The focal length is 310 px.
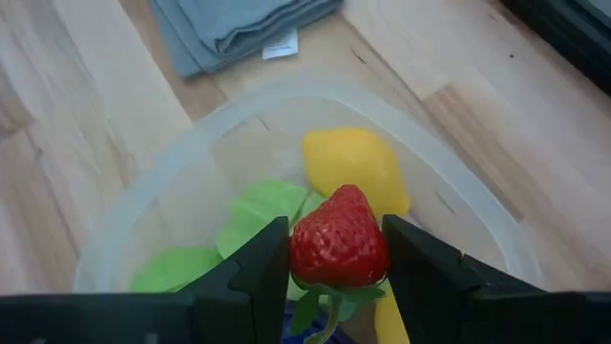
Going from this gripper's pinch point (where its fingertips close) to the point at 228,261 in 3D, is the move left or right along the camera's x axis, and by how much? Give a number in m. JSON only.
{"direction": "left", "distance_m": 0.028}

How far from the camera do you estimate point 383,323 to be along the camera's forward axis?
12.8 centimetres

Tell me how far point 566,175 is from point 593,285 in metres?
0.061

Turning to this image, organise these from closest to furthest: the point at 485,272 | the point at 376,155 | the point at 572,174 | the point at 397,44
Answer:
the point at 485,272
the point at 376,155
the point at 572,174
the point at 397,44

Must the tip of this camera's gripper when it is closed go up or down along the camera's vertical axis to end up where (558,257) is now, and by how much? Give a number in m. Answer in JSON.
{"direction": "down", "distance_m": 0.027}

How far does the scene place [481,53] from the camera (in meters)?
0.208

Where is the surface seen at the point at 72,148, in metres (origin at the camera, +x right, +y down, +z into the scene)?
(-0.158, -0.017, 0.207)

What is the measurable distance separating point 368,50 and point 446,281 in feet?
0.609

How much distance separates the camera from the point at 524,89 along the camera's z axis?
198 mm

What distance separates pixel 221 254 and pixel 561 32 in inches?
9.77

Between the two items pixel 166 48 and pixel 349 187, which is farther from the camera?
pixel 166 48

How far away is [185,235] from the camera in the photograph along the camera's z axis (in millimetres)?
185

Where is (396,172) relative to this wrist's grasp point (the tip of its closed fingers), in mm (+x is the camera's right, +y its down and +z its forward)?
(32, -19, 38)

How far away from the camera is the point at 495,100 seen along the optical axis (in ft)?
0.647

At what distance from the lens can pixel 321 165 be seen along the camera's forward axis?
151 millimetres

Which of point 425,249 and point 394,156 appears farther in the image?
point 394,156

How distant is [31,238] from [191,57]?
0.152 metres

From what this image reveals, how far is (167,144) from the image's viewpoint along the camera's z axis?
0.664 ft

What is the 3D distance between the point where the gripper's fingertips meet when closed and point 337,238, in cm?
2.0

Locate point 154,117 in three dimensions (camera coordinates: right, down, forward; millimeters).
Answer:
(-103, -39, 209)

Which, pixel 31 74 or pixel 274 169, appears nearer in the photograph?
pixel 274 169

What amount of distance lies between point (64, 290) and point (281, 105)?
0.546 ft

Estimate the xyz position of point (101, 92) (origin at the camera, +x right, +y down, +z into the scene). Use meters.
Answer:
(-0.145, -0.058, 0.218)

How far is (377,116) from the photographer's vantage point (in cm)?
15.4

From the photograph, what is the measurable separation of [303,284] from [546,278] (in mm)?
152

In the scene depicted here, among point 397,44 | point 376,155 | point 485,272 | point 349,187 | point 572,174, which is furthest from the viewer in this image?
point 397,44

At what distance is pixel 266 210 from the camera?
0.453 feet
